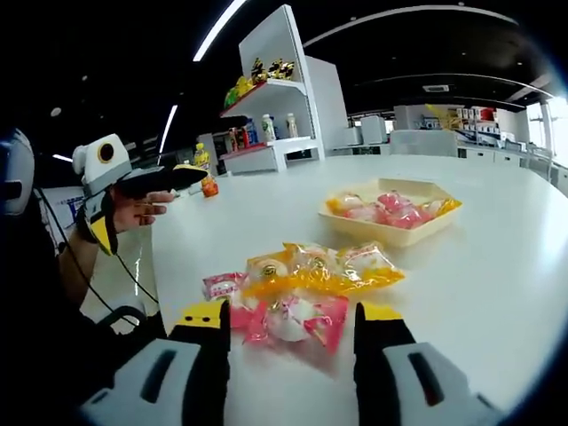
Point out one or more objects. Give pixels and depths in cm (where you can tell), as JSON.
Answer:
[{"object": "yellow packets", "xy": [311, 266], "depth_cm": 15.3}, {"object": "pink marshmallow packet", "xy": [288, 322], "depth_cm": 10.2}, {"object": "table", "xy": [497, 266]}, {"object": "bowl", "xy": [390, 232], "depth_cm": 16.2}]

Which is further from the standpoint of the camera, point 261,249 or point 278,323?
point 261,249

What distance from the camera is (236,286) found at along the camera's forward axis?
0.487 feet

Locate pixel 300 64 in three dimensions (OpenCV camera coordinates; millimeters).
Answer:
(56, -981, 937)

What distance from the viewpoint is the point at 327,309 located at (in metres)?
0.111

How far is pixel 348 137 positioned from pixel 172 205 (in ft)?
8.137

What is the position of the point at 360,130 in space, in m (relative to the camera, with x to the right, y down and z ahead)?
(0.993, -1.208, 2.375)

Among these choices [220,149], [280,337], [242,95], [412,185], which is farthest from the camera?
[220,149]

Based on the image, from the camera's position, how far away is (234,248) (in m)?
0.253

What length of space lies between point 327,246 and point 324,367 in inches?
5.78

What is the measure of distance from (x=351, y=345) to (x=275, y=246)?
0.164 metres

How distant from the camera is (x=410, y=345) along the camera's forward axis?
4.9cm

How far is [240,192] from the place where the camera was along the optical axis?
656 mm

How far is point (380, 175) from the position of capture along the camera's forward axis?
1.694 feet

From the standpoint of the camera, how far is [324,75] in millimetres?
2671

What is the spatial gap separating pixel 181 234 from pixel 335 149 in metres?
2.739

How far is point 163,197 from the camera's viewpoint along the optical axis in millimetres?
252

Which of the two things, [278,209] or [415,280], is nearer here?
[415,280]
